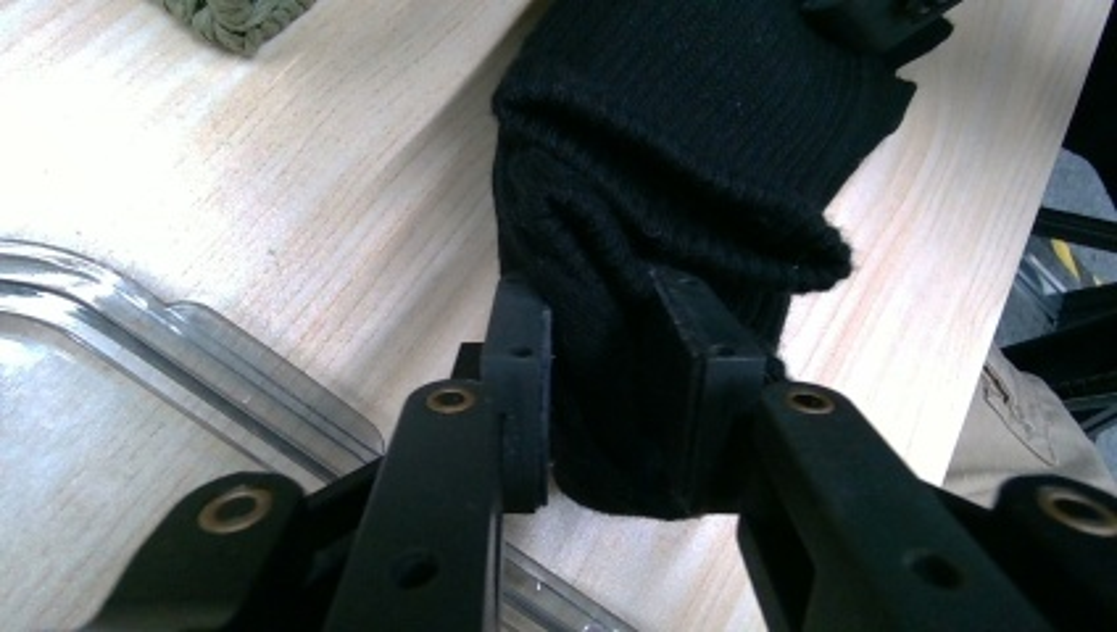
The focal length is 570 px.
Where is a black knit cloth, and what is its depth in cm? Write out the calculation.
Position in the image: (691, 119)
Edges: (501, 126), (784, 318)
Apparent size = √((784 - 501)² + (318 - 126)²) = 342 px
Actual size ≈ 6.9 cm
Depth = focal length × actual size / apparent size = 570 × 6.9 / 342 = 11.5 cm
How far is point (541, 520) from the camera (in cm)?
11.4
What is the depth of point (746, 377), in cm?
7.2
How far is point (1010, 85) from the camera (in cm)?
19.4
